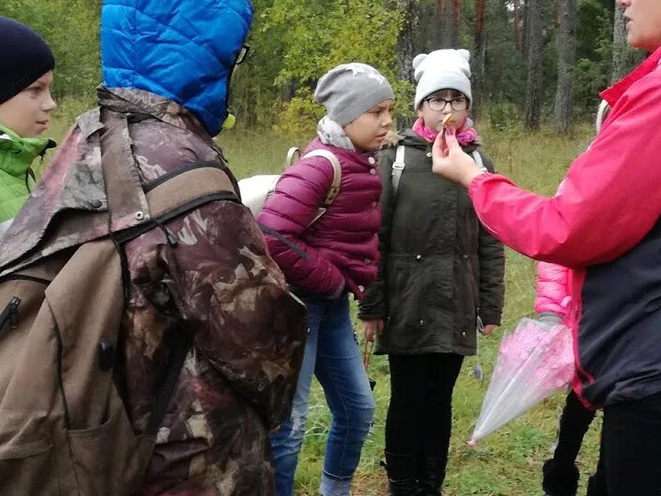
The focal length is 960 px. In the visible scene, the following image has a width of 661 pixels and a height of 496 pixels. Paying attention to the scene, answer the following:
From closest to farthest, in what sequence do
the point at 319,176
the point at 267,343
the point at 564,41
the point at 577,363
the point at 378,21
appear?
the point at 267,343 → the point at 577,363 → the point at 319,176 → the point at 378,21 → the point at 564,41

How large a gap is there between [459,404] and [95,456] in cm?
441

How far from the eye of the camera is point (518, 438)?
5368 mm

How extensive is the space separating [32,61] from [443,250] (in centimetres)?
196

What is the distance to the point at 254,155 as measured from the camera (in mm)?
16201

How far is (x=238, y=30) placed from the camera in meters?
1.88

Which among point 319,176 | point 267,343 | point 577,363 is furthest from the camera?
point 319,176

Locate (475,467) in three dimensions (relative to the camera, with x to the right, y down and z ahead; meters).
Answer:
(0.73, 1.12, 4.96)

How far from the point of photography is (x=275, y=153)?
16695mm

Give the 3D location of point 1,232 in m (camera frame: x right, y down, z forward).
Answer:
(-0.77, -0.04, 2.18)

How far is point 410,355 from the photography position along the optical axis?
3.84 m

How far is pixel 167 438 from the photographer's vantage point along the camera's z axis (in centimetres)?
174

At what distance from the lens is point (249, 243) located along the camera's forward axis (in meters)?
1.77

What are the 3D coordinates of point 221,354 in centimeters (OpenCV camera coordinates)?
(-20, 19, 174)

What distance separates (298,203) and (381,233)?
0.70m

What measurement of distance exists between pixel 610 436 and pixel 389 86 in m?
1.69

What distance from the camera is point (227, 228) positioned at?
1737mm

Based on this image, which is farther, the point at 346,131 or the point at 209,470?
the point at 346,131

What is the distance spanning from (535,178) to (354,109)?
10401 millimetres

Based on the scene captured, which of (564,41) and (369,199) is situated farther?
(564,41)

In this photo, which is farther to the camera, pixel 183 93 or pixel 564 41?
pixel 564 41

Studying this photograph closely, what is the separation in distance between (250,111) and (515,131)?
635cm

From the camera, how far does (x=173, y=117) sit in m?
1.84
